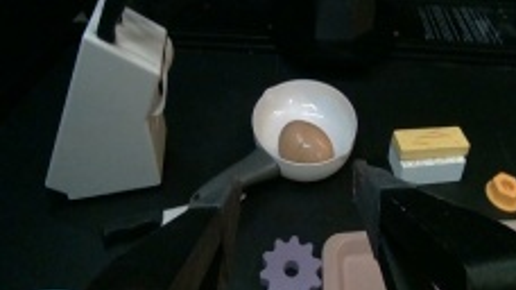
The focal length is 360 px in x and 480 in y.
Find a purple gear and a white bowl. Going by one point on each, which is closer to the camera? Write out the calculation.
Purple gear: at (290, 277), depth ~ 28.7 cm
White bowl: at (322, 105), depth ~ 41.8 cm
Comparison: 28.7 < 41.8
Closer: purple gear
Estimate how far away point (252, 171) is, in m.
0.334
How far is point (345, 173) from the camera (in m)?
0.372
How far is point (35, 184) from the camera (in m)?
0.358
